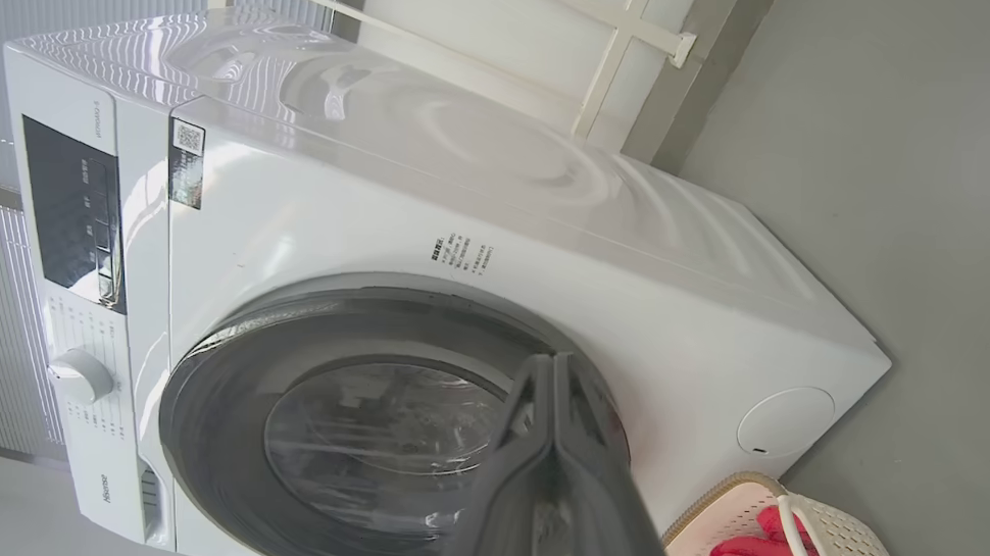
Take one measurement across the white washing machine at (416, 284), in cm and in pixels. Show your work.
Physical size ≈ 82.8 cm
Edges: (49, 341), (766, 230)
Size in the image = √((766 − 49)² + (341 − 230)²) = 726 px
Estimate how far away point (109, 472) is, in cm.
53.8
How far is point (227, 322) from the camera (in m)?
0.403
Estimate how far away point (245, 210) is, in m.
0.369
